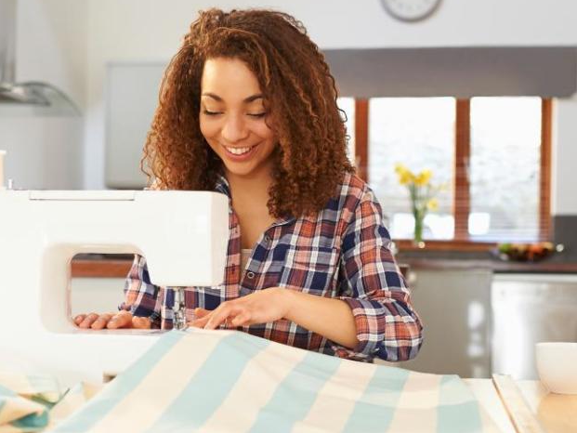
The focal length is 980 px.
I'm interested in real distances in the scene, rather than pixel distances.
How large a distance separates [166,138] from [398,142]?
3612mm

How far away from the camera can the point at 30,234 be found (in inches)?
53.7

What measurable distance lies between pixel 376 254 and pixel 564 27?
12.4 feet

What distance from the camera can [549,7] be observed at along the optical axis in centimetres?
515

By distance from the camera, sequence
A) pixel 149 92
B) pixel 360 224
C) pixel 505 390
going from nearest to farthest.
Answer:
pixel 505 390, pixel 360 224, pixel 149 92

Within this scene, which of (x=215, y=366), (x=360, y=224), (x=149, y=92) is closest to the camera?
(x=215, y=366)

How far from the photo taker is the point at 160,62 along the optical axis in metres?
5.02

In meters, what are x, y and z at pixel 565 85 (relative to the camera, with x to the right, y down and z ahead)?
(1.42, -0.68, 5.06)

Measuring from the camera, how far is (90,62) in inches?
215

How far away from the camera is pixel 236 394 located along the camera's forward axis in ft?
3.17

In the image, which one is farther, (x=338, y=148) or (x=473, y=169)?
(x=473, y=169)

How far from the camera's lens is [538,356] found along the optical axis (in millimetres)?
1250

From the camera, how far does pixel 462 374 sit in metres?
4.61

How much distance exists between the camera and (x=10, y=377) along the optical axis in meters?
1.09

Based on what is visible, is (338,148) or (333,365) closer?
(333,365)

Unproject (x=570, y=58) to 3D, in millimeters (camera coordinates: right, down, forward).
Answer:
(1453, -815, 5061)

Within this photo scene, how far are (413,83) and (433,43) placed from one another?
247 mm

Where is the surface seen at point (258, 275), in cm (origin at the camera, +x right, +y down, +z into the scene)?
(-5, 11, 177)

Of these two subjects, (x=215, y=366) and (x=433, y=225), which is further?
(x=433, y=225)

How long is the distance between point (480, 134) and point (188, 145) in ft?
12.1

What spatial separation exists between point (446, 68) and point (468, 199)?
71 centimetres

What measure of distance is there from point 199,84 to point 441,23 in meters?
3.62

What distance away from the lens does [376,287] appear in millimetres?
1684
